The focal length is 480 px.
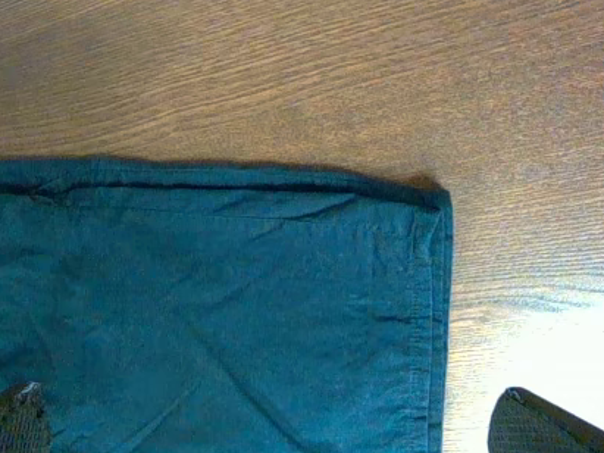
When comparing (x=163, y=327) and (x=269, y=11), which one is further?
(x=163, y=327)

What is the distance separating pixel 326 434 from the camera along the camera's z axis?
0.343m

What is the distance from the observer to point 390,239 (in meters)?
0.323

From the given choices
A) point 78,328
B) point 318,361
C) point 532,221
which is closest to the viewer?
point 532,221

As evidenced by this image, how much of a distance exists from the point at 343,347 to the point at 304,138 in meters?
0.149

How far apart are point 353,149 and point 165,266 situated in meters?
0.162

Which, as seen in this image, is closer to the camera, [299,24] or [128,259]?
[299,24]

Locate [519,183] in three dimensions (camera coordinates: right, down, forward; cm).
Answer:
(13.8, -2.8, 31.4)

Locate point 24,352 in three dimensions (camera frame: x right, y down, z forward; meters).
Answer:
(-0.228, 0.103, 0.372)

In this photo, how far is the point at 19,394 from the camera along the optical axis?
82 mm

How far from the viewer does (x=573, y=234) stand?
311 mm

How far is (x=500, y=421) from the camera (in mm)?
95

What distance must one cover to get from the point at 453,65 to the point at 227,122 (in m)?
0.156

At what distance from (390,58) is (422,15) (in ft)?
0.107

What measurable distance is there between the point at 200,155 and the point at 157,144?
3.5 cm

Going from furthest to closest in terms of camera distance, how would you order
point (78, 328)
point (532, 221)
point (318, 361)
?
point (78, 328) > point (318, 361) > point (532, 221)

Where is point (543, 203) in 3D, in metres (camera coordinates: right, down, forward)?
(0.152, -0.014, 0.313)

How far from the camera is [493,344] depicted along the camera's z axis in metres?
0.324

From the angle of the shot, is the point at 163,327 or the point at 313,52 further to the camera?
the point at 163,327

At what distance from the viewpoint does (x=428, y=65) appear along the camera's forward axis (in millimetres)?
318

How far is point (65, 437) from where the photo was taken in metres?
0.367

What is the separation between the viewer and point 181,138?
34.8 centimetres

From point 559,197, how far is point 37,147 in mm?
380
